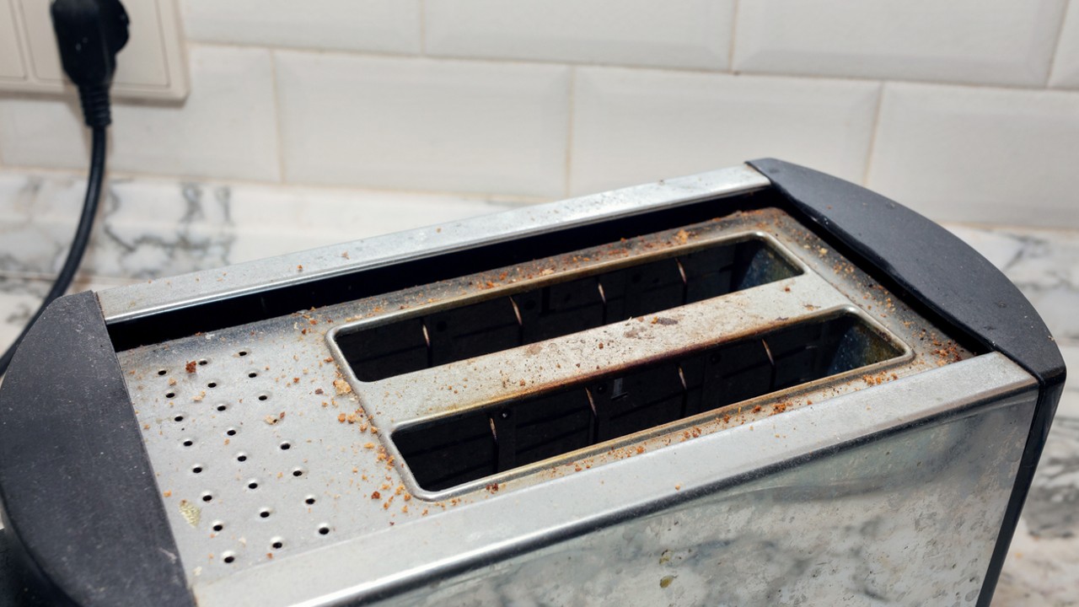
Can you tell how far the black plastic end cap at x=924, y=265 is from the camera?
469 mm
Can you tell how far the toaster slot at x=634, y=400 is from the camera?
470 mm
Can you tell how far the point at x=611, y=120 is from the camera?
651 mm
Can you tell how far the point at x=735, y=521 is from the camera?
408 mm
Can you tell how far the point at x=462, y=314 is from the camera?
469 mm
